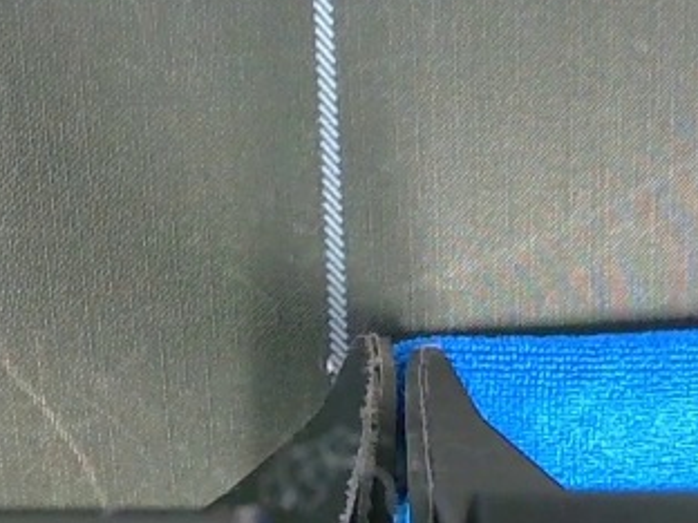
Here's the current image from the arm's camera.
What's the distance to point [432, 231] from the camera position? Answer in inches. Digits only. 6.0
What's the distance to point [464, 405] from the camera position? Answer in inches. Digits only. 4.4
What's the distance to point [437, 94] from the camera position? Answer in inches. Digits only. 5.9
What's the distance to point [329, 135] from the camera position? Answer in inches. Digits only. 5.8
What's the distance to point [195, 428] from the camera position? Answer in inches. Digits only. 6.0
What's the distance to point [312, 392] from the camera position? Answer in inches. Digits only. 6.1
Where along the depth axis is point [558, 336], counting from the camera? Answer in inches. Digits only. 6.2
